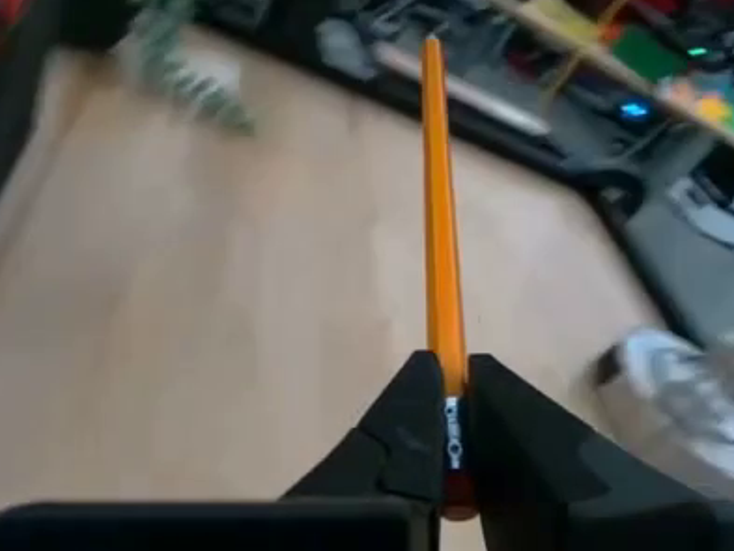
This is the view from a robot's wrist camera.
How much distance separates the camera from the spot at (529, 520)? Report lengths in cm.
about 6.5 cm
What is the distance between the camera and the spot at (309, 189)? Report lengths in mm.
about 409 mm
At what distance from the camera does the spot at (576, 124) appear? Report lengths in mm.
about 4014 mm
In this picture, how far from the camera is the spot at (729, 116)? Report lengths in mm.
about 2524 mm
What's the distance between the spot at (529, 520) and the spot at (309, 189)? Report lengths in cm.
about 35.9 cm
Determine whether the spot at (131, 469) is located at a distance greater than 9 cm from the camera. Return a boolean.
true
